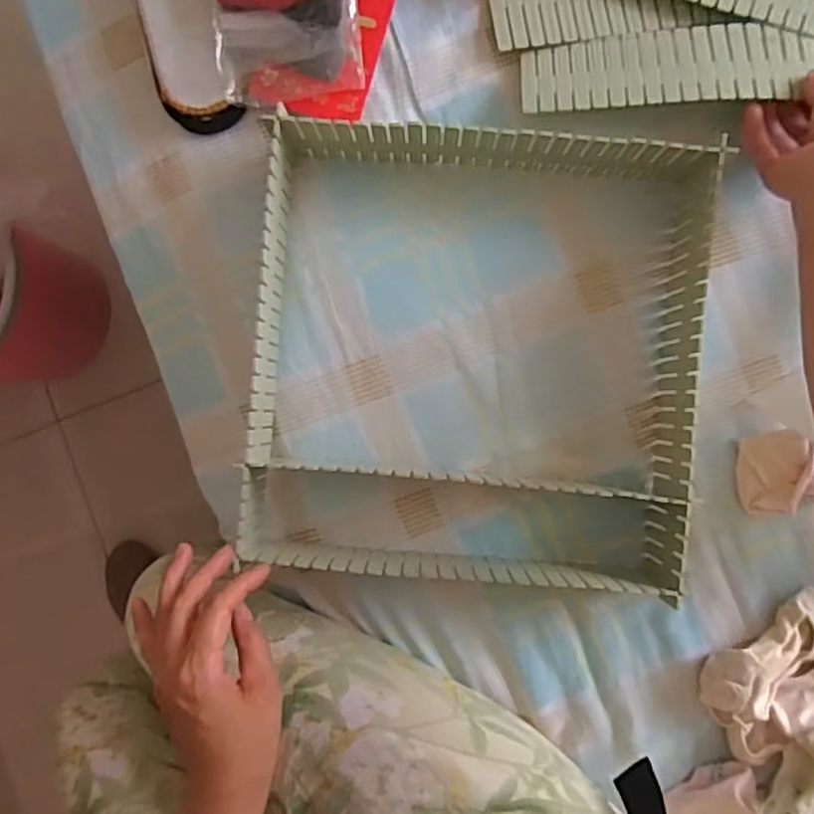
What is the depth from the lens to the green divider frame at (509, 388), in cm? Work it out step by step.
Edge pixels: (496, 127), (458, 581)
True size across the view ≈ 32.6 cm
Size in pixels = √((496 - 458)² + (581 - 127)²) = 456 px
Focal length ≈ 690 px
Depth = focal length × true size / size in pixels = 690 × 32.6 / 456 = 49.3 cm
